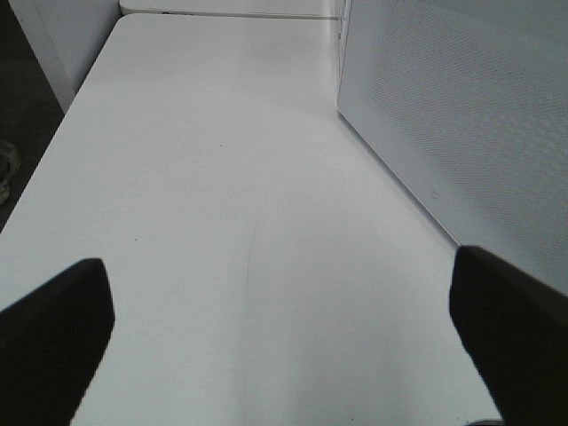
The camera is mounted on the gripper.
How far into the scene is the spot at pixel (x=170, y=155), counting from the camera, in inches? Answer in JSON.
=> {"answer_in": 20.0}
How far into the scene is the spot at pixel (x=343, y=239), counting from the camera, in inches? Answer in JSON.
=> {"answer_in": 17.2}
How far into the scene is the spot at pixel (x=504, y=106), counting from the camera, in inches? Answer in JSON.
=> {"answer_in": 12.4}
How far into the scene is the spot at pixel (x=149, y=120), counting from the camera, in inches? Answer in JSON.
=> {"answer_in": 21.6}
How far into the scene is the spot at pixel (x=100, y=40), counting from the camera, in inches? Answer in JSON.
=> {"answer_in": 25.6}
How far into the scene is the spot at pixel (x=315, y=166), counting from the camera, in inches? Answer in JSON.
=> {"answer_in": 19.7}
